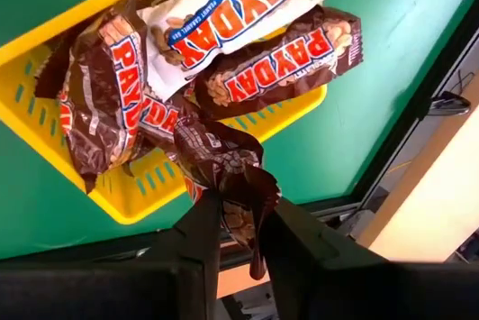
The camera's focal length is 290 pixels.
<question>Is the packet located at x=255, y=77 more than 0.06 metres wide, edge to edge?
A) Yes
B) No</question>
<answer>B</answer>
<question>How far does the camera sit from the yellow tray?
A) 0.11 metres
B) 0.19 metres</question>
<answer>A</answer>
<question>what length is the packet located at x=255, y=77
A) 0.05 metres
B) 0.09 metres</question>
<answer>B</answer>
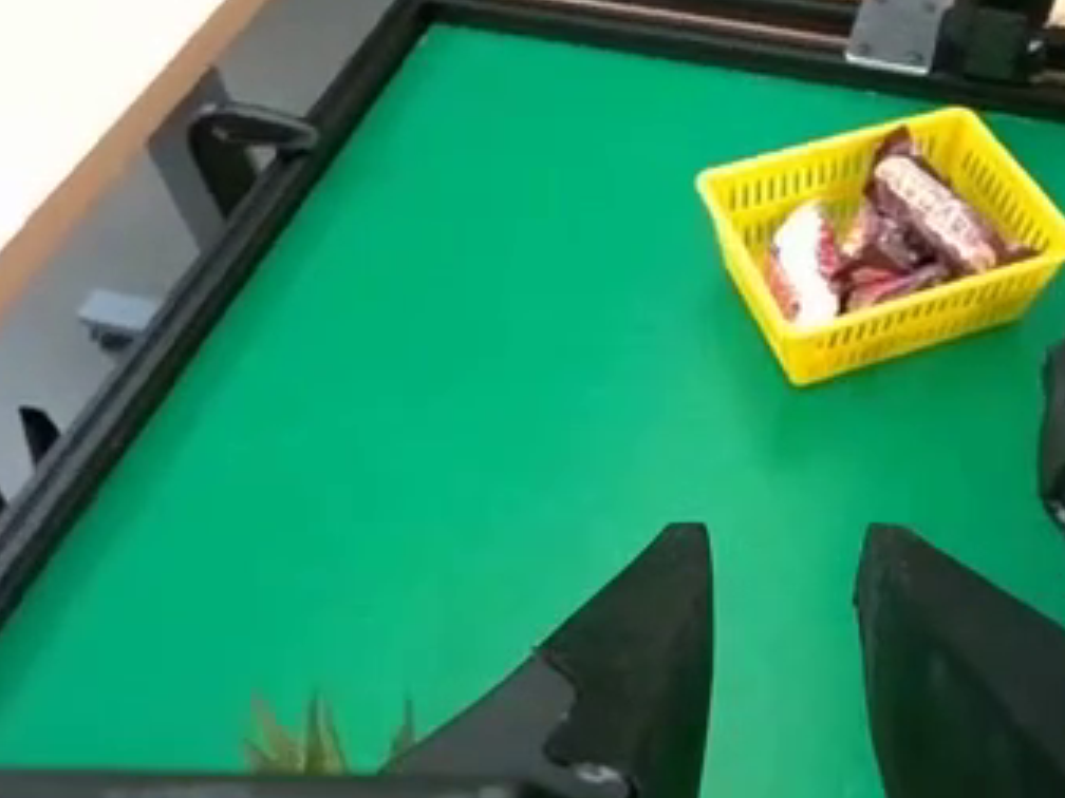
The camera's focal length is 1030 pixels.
<question>Is the yellow tray more than 0.4 metres wide, edge to edge?
A) No
B) Yes</question>
<answer>A</answer>
<question>How far does the camera sit from the yellow tray?
A) 1.01 metres
B) 0.51 metres
C) 0.13 metres
D) 0.26 metres</question>
<answer>B</answer>
